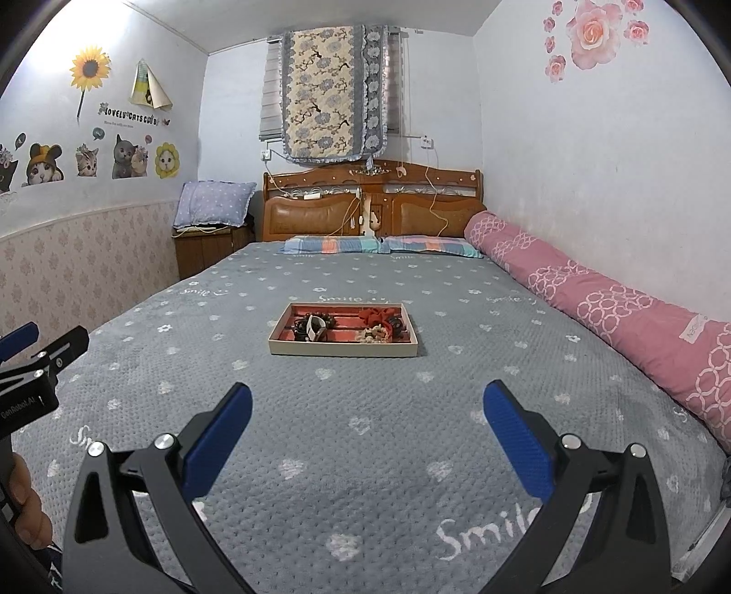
Query: Distance of the spot at [458, 333] from the lens in centimeters?
Result: It's 71.8 centimetres away.
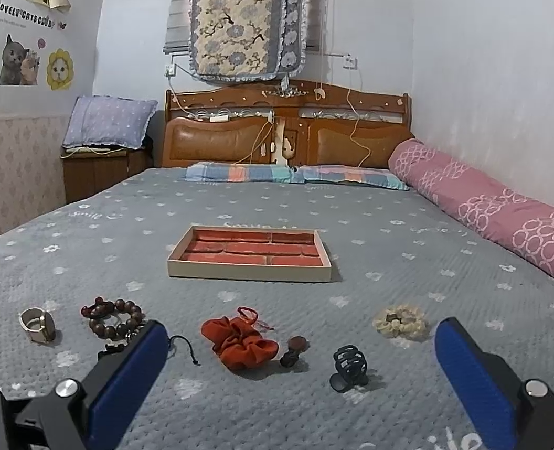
Query: Distance of the spot at [62, 330] from the lens in centimeters?
Result: It's 41.1 centimetres away.
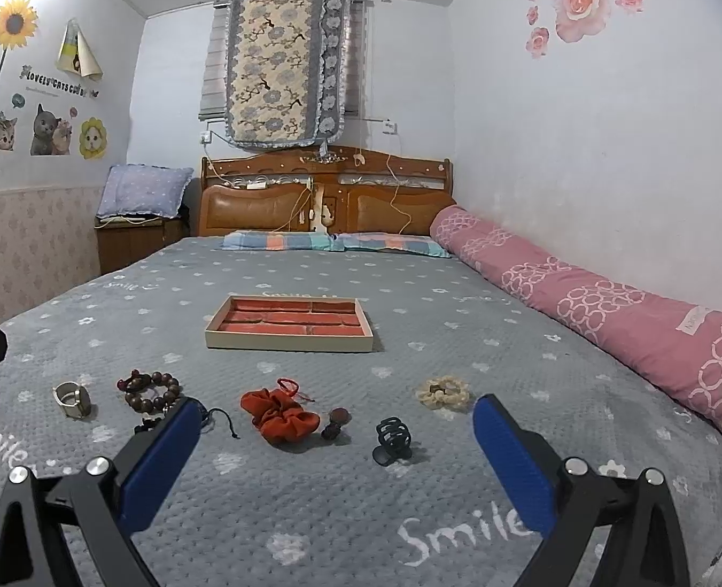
Query: Distance of the spot at [562, 255] from the lens in centimeters?
Result: It's 116.3 centimetres away.
